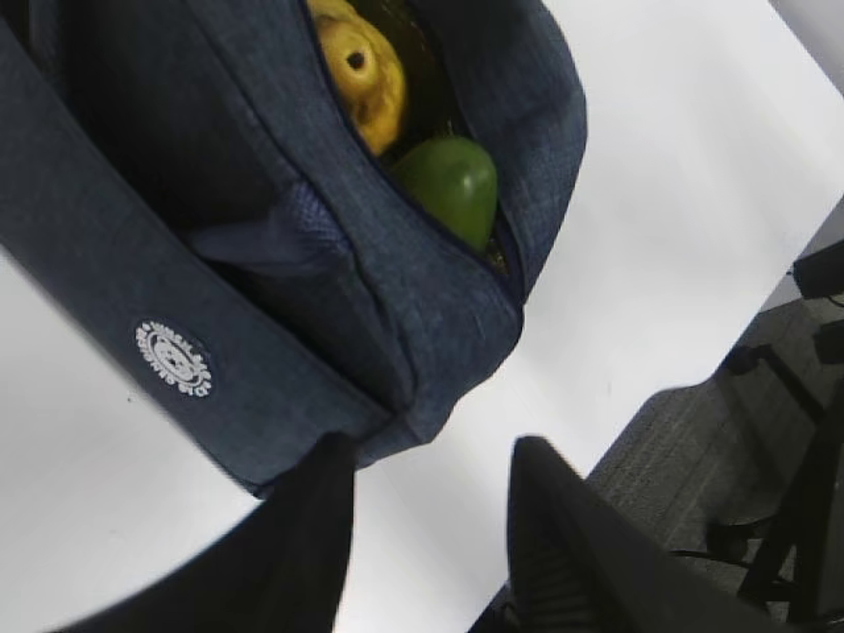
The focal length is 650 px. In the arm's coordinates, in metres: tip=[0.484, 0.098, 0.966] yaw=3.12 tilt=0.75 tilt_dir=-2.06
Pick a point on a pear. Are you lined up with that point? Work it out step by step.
Pear: at (359, 67)
Going straight down, the gripper lands at: (256, 478)
Error right in the picture ~ 0.000 m
Error up in the picture ~ 0.127 m
Picture right, in the arm's axes = (cos(yaw), sin(yaw)) = (cos(3.12), sin(3.12)) = (-1.000, 0.022)
Picture up, in the arm's axes = (-sin(yaw), cos(yaw)) = (-0.022, -1.000)
Move = error right * picture right + error up * picture up = 0.000 * (-1.000, 0.022) + 0.127 * (-0.022, -1.000) = (-0.003, -0.127) m
Target = tip + move = (0.484, 0.098) + (-0.003, -0.127) = (0.481, -0.029) m
Distance to move = sqrt((-0.003)**2 + (-0.127)**2) = 0.127 m
Lined up (within 0.02 m)? 0.127 >= 0.02, so no
